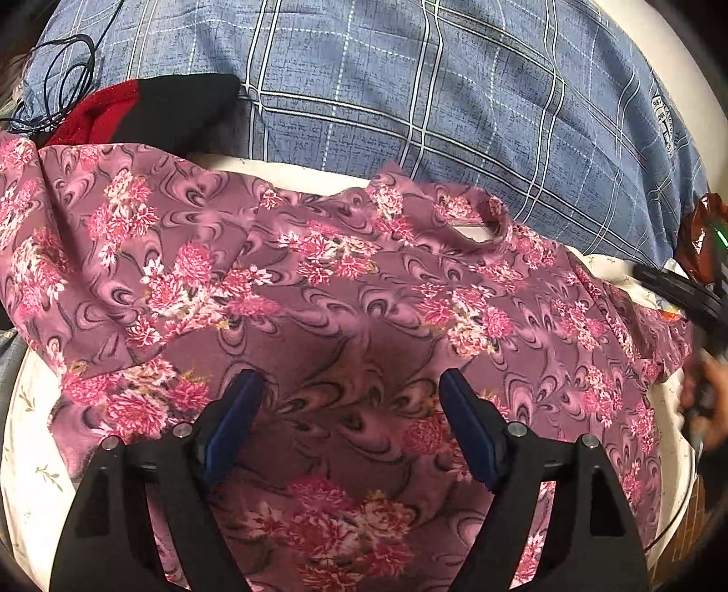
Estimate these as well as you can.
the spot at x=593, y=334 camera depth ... 22 cm
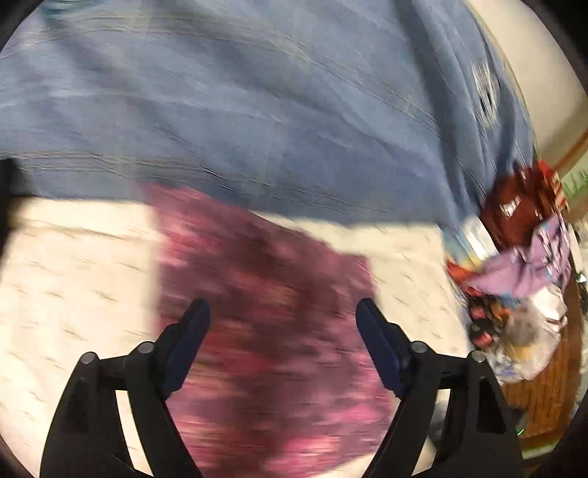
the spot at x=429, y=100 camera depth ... 22 cm
